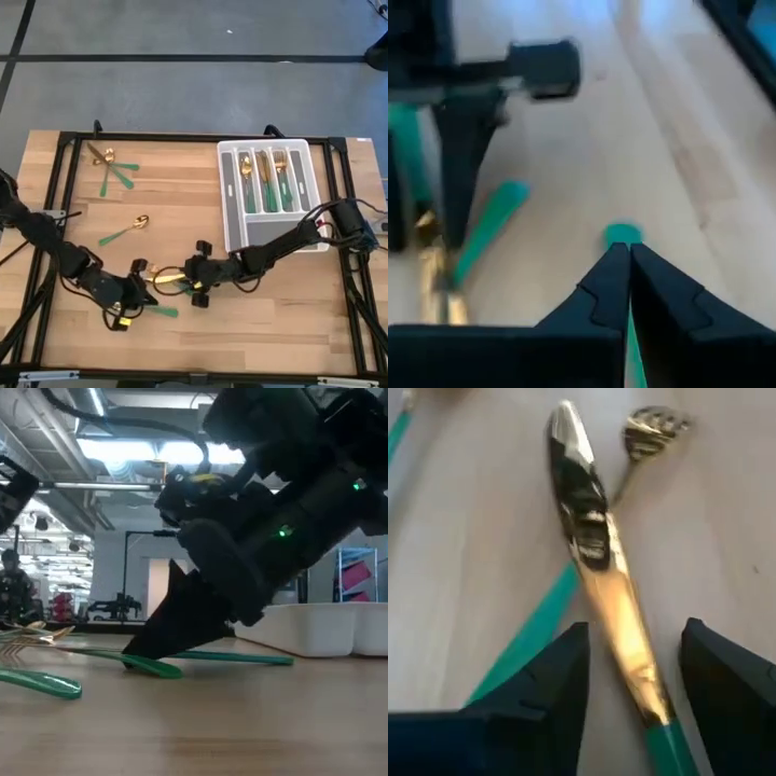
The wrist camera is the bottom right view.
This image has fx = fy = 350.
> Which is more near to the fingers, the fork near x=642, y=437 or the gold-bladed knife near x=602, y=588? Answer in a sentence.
The gold-bladed knife is the closer one.
